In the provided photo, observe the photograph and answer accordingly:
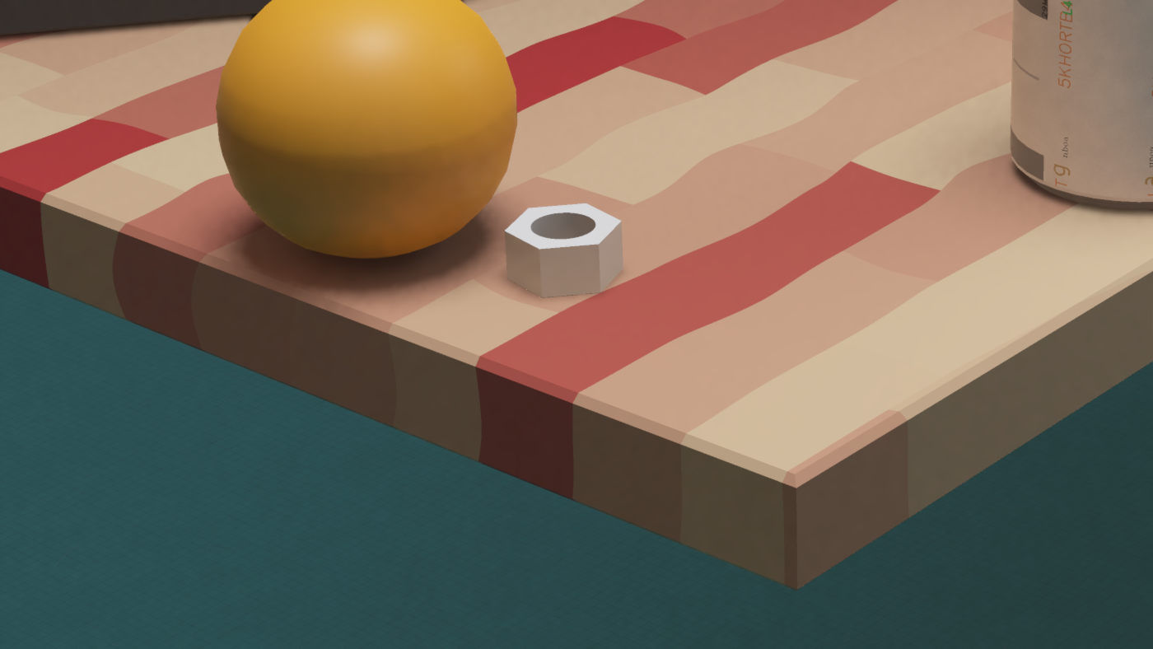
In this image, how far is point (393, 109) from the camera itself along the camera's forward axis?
0.78 meters

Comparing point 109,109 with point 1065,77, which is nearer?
point 1065,77

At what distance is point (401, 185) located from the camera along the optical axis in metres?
0.79

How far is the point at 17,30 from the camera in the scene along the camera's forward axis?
0.98 m

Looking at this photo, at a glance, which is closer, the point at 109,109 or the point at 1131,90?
the point at 1131,90

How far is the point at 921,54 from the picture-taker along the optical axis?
939 millimetres

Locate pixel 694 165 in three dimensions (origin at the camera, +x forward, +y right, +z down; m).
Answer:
(0.871, 0.032, -0.043)

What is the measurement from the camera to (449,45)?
0.79m

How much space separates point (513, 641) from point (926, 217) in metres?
1.34

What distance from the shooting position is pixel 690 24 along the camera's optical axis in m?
0.97

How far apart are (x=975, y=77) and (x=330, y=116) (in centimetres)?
22.5

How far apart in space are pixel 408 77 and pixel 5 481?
5.431ft

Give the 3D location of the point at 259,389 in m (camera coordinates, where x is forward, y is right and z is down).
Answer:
(2.504, -0.248, 0.051)

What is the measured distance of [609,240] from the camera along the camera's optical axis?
0.80 metres

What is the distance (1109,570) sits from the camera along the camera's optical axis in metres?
2.20

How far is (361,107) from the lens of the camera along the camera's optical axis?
78.0 cm

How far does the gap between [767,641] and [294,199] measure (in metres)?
1.38

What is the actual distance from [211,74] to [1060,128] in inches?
10.34

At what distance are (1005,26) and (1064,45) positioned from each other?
0.14 meters

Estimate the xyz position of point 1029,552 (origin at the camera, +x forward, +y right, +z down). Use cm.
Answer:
(223.0, 31.5, 15.9)

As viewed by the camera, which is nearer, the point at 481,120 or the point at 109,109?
the point at 481,120
